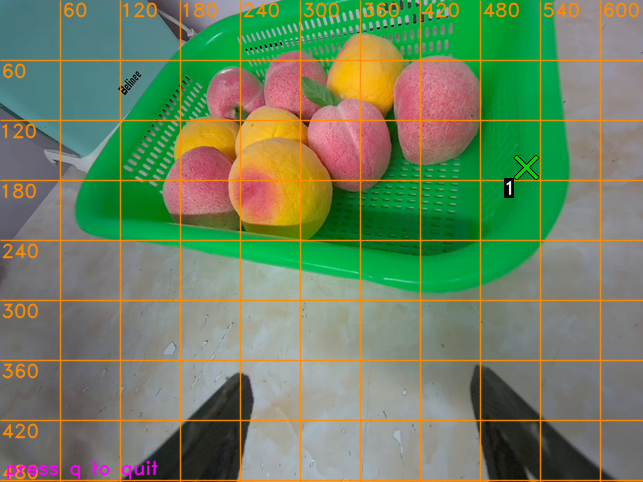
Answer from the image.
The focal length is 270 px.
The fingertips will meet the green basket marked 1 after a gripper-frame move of 83 millimeters to the right, 55 millimeters up and 75 millimeters forward.
